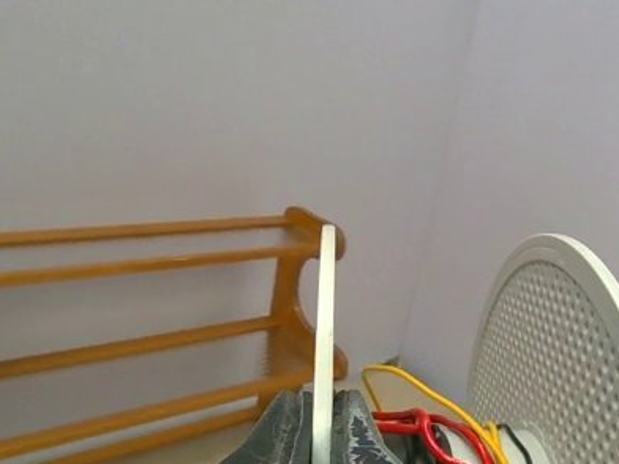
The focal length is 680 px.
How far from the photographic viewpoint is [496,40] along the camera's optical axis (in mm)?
972

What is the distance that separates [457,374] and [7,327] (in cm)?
65.7

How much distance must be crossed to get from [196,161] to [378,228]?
12.91 inches

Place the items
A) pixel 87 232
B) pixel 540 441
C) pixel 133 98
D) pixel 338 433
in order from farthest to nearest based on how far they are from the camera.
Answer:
pixel 133 98, pixel 87 232, pixel 540 441, pixel 338 433

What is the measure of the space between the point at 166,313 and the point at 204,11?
0.346m

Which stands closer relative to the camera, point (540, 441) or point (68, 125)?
point (540, 441)

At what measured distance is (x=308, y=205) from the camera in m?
0.916

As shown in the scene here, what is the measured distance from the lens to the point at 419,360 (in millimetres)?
1126

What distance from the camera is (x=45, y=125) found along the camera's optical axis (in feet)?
2.244

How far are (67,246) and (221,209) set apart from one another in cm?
21.1

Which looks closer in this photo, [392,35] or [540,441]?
[540,441]

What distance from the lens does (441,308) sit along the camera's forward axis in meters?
1.082

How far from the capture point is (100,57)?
2.281 feet

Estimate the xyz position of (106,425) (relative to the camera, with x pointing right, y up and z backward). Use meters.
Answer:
(-0.180, -0.173, -0.606)

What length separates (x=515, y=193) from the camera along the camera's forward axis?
3.137ft

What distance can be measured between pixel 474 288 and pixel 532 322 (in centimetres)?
85.8

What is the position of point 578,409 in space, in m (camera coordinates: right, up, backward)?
(0.065, -0.043, -0.156)

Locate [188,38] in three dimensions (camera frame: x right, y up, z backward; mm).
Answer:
(-124, 201, -742)

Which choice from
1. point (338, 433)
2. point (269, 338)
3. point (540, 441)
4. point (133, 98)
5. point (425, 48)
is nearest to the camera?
point (338, 433)

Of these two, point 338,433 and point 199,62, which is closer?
point 338,433

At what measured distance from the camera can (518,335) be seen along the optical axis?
19.9 centimetres

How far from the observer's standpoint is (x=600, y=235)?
853 mm

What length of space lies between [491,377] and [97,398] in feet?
2.114
